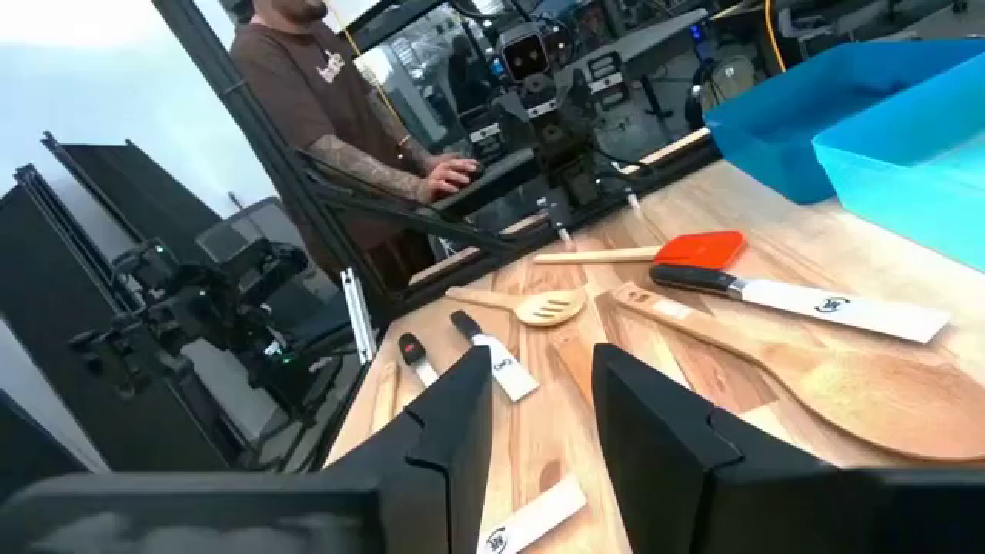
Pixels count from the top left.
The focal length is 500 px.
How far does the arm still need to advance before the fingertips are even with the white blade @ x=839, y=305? 21.7 cm.
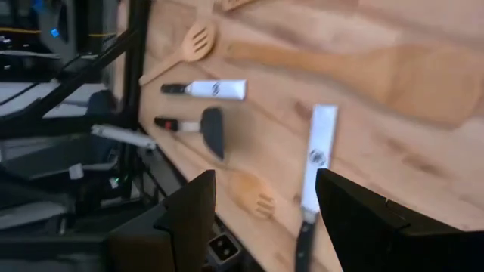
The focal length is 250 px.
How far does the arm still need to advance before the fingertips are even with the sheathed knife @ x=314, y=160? 15.9 cm.
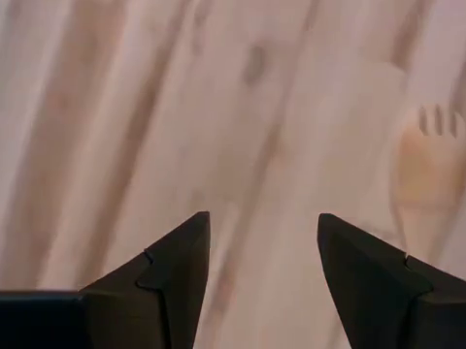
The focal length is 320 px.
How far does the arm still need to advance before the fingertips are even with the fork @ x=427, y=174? 13.5 cm.
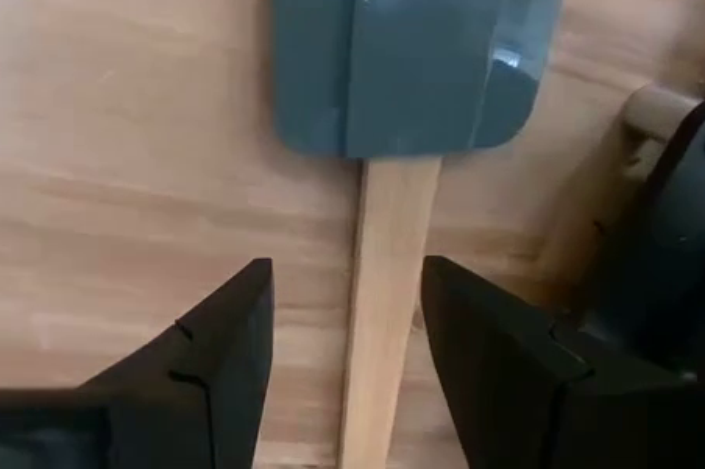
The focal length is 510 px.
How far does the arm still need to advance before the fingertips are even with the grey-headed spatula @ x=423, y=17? 1.4 cm.
